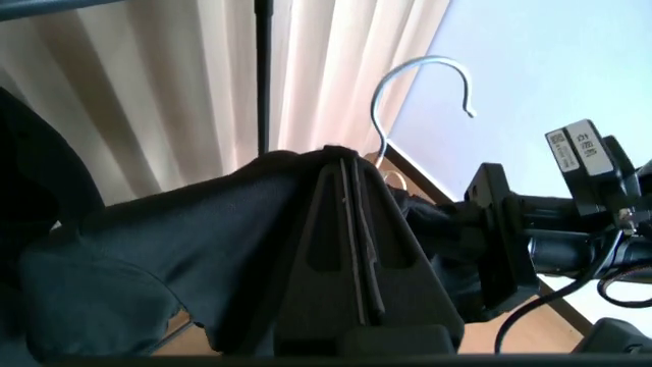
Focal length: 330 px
Input: How far into the scene is the spot at x=543, y=30, counting from the camera? Roughly is fine.
Output: 102 centimetres
Input: What is the distance between the camera and the spot at x=163, y=164? Roughly is fine.
Output: 78 centimetres
Input: How do the spot at x=510, y=51 and the spot at x=448, y=51 compare, which is closer to the camera?
Output: The spot at x=510, y=51
Input: So how far is the spot at x=543, y=30 from the spot at x=510, y=51? Roughly is fine.
Output: 11 centimetres
Input: I need to know which of the spot at x=547, y=176 and the spot at x=466, y=134 is farther from the camera.
Output: The spot at x=466, y=134
Input: What is the distance between the camera and the spot at x=177, y=179? Roughly is fine.
Output: 86 centimetres
Input: I need the actual distance from the spot at x=448, y=51 to the spot at x=163, y=164, not the on-screen one. Roughly is fine.
Output: 112 centimetres
